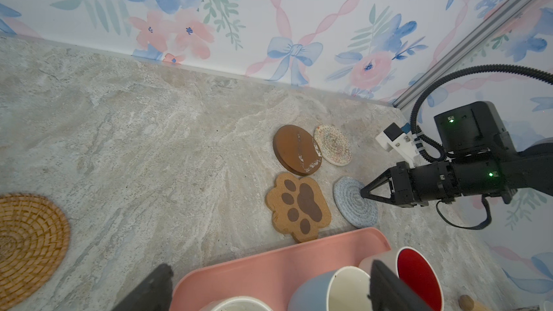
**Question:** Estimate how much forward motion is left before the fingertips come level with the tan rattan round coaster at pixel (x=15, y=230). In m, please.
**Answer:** Roughly 0.099 metres

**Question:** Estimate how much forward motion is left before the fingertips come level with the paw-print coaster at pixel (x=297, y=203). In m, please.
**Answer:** Roughly 0.228 metres

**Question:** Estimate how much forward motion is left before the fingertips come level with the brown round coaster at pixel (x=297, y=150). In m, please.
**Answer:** Roughly 0.318 metres

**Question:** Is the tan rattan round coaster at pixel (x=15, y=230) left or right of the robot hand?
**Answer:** Left

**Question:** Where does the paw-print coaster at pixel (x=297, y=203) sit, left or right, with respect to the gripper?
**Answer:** Right

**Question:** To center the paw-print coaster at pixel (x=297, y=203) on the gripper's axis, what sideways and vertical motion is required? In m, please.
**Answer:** 0.049 metres to the right; 0.157 metres down

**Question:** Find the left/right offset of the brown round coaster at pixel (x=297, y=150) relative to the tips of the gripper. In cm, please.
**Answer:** 5.7 centimetres to the right

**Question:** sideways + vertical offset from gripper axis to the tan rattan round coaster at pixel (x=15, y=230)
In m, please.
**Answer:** 0.254 metres to the left; 0.080 metres down

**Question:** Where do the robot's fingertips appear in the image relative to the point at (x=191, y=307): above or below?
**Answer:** Above

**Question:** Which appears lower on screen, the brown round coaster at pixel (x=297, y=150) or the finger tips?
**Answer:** The finger tips

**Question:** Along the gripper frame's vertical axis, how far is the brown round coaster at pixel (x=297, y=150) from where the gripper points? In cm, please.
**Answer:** 11.0 centimetres down

